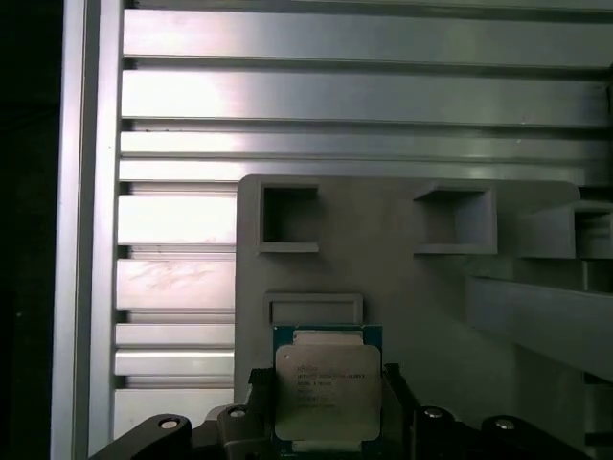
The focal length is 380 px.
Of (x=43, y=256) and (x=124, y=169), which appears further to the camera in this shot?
(x=43, y=256)

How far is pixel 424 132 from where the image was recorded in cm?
24.6

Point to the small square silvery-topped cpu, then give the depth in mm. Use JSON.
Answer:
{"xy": [327, 381], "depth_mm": 150}

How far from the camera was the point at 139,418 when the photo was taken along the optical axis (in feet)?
0.755

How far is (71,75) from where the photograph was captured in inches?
9.35

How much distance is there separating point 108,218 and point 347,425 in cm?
18.4

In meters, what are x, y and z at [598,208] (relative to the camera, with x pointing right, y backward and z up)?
(0.157, -0.201, 0.014)

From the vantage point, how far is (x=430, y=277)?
23.4 cm

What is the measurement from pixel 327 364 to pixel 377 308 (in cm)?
8.9

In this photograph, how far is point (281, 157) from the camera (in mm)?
242

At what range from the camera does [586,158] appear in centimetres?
24.9

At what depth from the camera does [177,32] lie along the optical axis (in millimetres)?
242

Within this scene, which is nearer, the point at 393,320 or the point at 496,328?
the point at 496,328

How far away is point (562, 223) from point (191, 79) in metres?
0.234

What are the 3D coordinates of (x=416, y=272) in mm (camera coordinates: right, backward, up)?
(69, -234, -24)

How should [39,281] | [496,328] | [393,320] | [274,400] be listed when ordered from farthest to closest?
[39,281], [393,320], [496,328], [274,400]

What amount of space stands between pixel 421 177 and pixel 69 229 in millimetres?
221

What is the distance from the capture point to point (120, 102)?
23.9 cm
